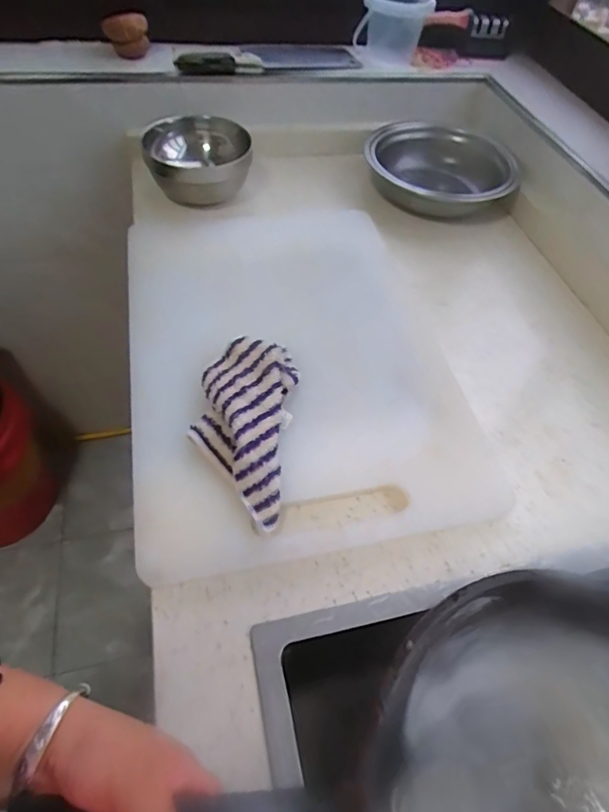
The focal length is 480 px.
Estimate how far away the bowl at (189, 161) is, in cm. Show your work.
Edge pixels: (142, 156), (252, 156)
Real size ~ 16.7 cm
Size in the image = 252 - 142 = 110 px
Distance from the camera = focal length * real size / size in the image = 480 * 16.7 / 110 = 72.9 cm
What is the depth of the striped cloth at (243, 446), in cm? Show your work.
Edge pixels: (283, 347), (258, 531)
Real size ~ 18.0 cm
Size in the image = sqrt((283 - 258)**2 + (531 - 347)**2) = 186 px
Distance from the camera = focal length * real size / size in the image = 480 * 18.0 / 186 = 46.5 cm
